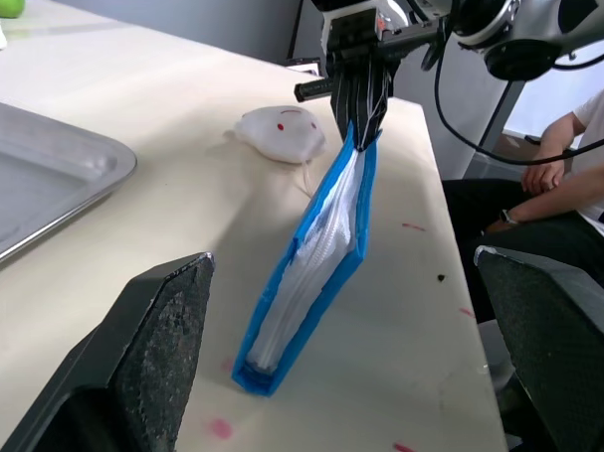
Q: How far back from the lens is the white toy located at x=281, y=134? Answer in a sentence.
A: It's about 37.2 centimeters away.
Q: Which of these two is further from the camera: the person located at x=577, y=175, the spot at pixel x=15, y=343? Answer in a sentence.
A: I'd go with the person located at x=577, y=175.
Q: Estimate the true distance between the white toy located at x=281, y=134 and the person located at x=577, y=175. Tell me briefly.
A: Around 93.8 centimeters.
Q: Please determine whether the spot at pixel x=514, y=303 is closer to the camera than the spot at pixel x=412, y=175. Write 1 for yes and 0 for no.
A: 1
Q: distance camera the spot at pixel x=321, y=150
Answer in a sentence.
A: Its depth is about 40.3 centimeters.
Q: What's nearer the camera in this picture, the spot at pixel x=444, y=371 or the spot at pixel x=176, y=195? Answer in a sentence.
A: The nearer one is the spot at pixel x=444, y=371.
